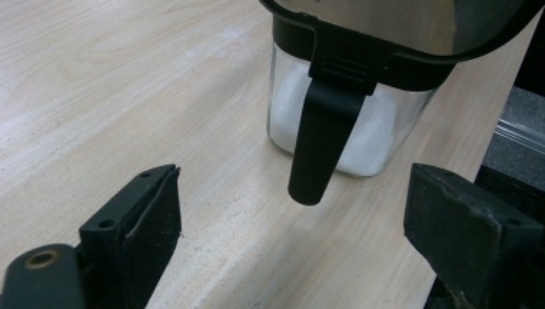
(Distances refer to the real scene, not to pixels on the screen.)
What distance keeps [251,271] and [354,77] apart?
96 millimetres

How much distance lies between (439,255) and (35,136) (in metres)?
0.206

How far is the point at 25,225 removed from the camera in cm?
14.5

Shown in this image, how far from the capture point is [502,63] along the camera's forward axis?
251 mm

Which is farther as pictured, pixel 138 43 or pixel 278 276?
pixel 138 43

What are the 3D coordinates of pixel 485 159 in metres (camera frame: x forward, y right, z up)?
(0.947, 0.650, -0.016)

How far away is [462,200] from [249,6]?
253 millimetres

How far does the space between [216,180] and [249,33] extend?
139 mm

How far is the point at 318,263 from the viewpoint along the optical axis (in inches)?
5.74

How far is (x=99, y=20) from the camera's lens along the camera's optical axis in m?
0.246

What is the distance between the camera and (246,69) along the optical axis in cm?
22.4

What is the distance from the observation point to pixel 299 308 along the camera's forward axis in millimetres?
134

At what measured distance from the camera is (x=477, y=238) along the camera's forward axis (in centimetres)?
6.9

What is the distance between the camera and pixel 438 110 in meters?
0.213

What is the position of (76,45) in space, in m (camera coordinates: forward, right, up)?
(0.226, -0.144, 0.080)

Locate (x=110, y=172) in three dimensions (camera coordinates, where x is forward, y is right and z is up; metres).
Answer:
(0.166, -0.087, -0.010)

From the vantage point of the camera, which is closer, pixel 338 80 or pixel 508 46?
pixel 338 80

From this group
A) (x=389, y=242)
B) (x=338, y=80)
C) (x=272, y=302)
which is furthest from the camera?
(x=389, y=242)

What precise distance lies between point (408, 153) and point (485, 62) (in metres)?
0.131

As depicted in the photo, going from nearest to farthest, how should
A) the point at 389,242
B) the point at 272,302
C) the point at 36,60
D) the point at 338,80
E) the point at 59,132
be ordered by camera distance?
the point at 338,80 → the point at 272,302 → the point at 389,242 → the point at 59,132 → the point at 36,60

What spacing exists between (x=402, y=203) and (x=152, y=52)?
0.198 meters

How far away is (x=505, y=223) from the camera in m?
0.063

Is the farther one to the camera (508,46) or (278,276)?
(508,46)
